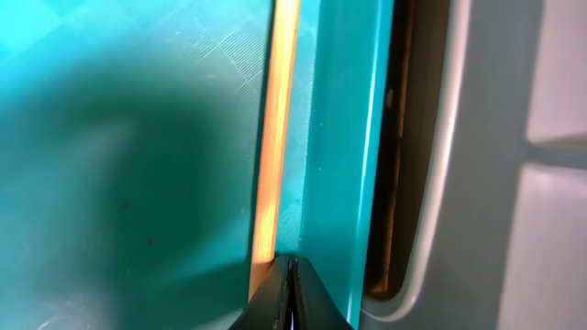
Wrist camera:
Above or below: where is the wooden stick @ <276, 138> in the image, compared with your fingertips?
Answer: above
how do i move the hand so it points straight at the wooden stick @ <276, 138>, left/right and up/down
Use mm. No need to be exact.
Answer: left by 4, up by 42
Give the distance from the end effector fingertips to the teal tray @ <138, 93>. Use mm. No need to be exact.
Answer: 69
